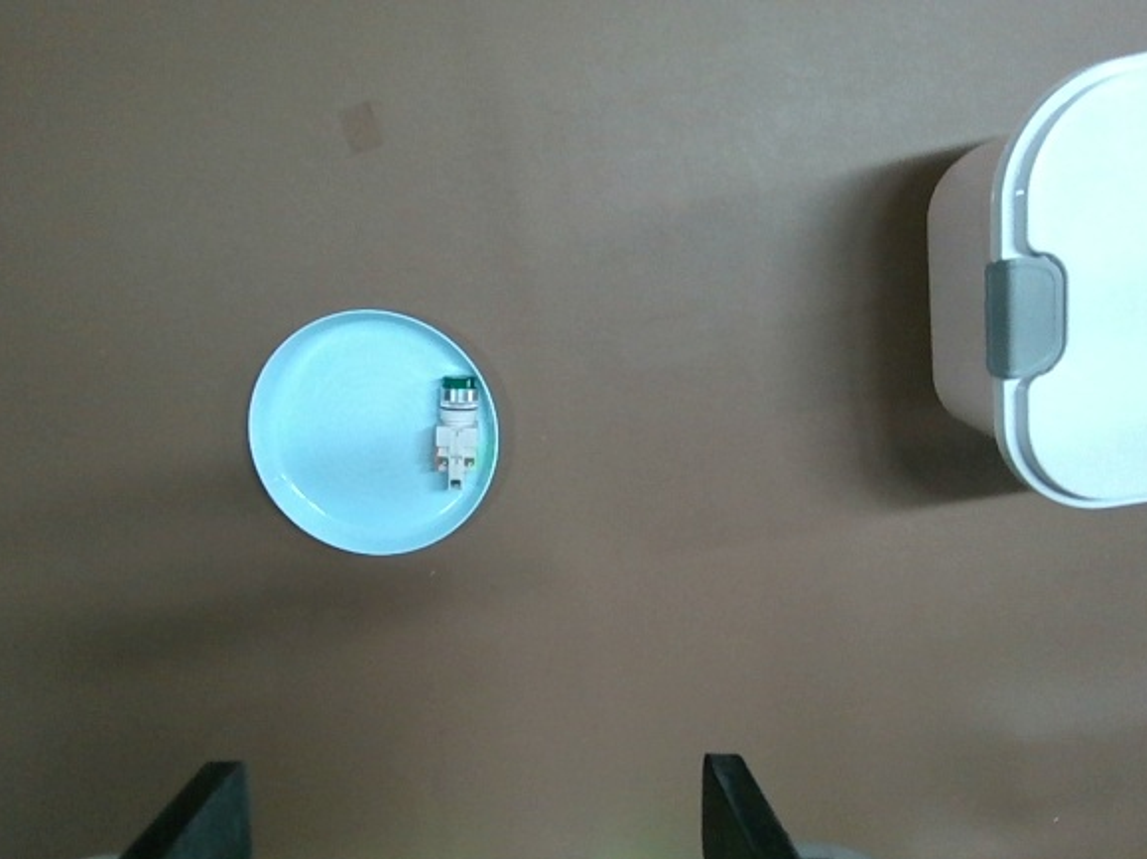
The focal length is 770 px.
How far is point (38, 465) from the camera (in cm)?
59.2
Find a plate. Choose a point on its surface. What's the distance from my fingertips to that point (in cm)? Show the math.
Where the fingertips would meet: pixel (480, 774), depth ~ 16.4 cm
Plate: pixel (344, 411), depth ~ 57.8 cm
Forward = object depth - fingertip depth = 57.8 - 16.4 = 41.4 cm
Right of the fingertips ~ -12.8 cm
Down from the fingertips ~ -11.7 cm
Total distance = sqrt(forward**2 + right**2 + down**2) = sqrt(41.4**2 + (-12.8)**2 + (-11.7)**2) = 44.9 cm
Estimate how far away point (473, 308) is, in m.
0.559
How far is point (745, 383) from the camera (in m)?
0.574
